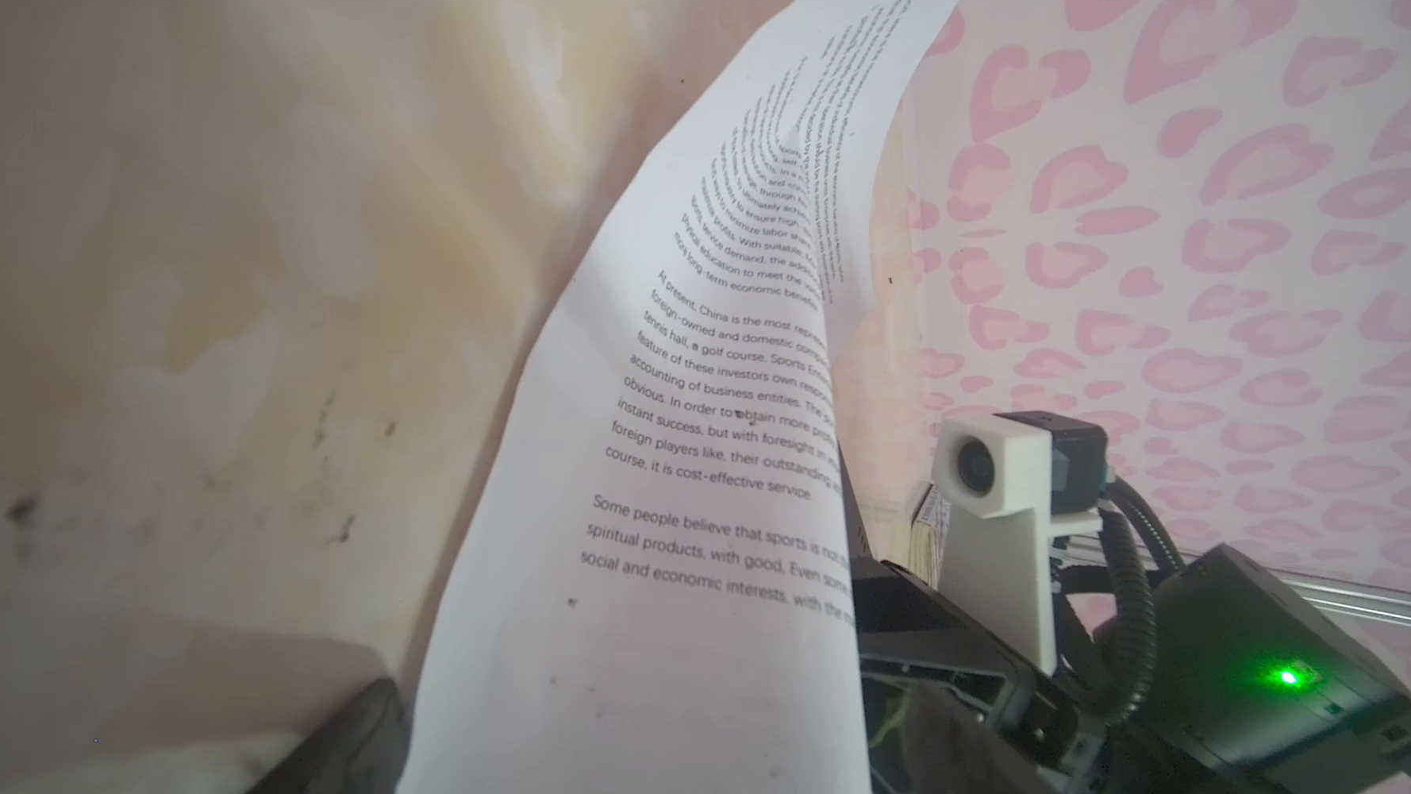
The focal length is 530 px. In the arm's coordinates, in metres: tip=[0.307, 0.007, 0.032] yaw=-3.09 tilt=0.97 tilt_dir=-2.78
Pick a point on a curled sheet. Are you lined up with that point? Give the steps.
Curled sheet: at (694, 422)
Where the gripper would land if it went straight down: (511, 642)
Gap right in the picture ≈ 0.054 m
Gap up in the picture ≈ 0.036 m
Picture right, in the arm's axes = (cos(yaw), sin(yaw)) = (cos(-3.09), sin(-3.09)) = (-0.999, -0.052)
Picture up, in the arm's axes = (-sin(yaw), cos(yaw)) = (0.052, -0.999)
Move = gap right × picture right + gap up × picture up = 0.054 × (-0.999, -0.052) + 0.036 × (0.052, -0.999) = (-0.052, -0.039) m
Target = tip + move = (0.307, 0.007) + (-0.052, -0.039) = (0.255, -0.032) m
Length of the move = √((-0.052)² + (-0.039)²) = 0.065 m
Lined up (within 0.02 m)? 0.065 ≥ 0.02, so no
